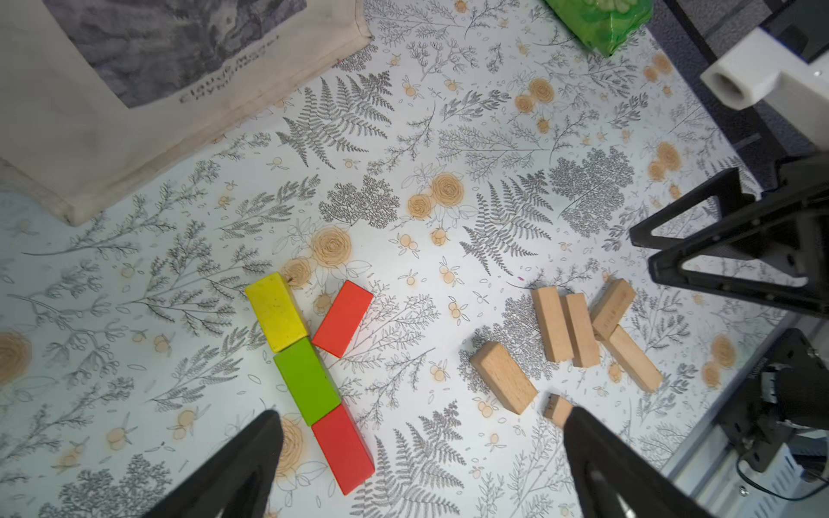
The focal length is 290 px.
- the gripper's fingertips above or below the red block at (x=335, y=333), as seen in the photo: below
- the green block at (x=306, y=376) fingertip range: 7.0 inches
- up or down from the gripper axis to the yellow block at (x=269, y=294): down
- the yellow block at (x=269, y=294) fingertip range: 8.0 inches
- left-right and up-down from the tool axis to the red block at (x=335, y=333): 2.9 inches left; 3.3 inches down
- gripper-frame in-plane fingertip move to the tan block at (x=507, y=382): 3.3 inches right; 5.4 inches down
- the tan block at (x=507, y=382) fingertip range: 8.2 inches
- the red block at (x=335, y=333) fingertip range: 6.9 inches
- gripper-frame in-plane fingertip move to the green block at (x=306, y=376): 3.7 inches left; 4.1 inches down
